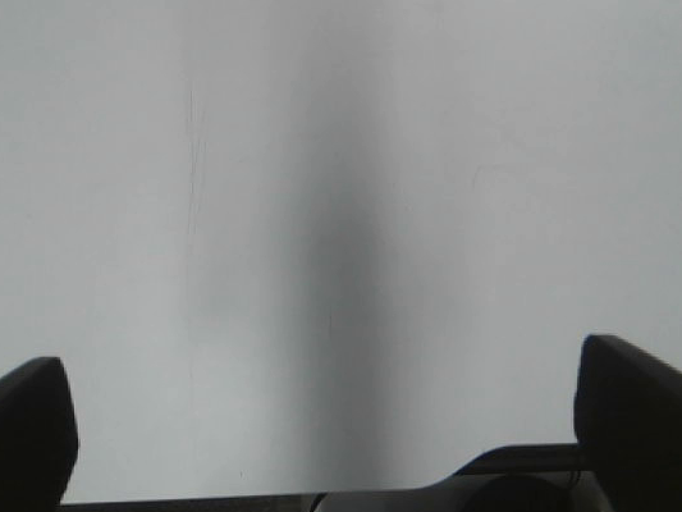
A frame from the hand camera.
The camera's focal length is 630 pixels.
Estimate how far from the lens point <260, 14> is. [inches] 15.9
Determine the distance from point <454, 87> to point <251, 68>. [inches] 5.3
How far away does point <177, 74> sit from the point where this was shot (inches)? 15.7
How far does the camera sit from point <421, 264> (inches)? 16.4
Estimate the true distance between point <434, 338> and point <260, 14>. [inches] 9.4
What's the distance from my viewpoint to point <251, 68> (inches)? 15.9
